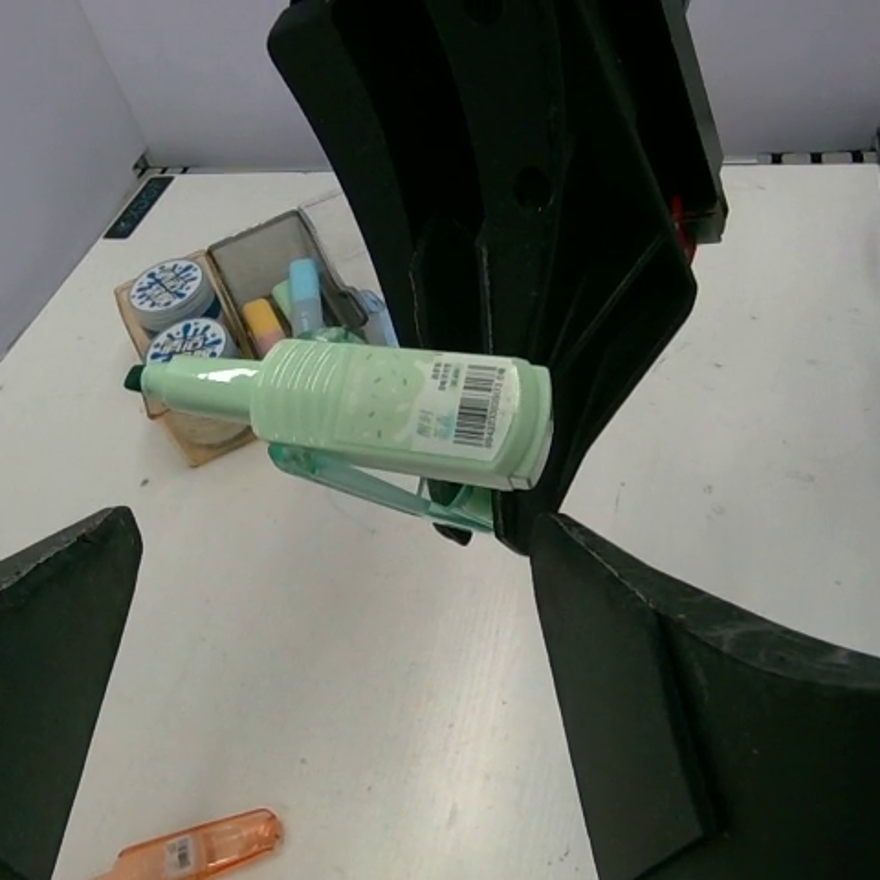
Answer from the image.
how much left or right till im lined up with the pastel green marker @ column 466, row 420 right by 2.2 centimetres
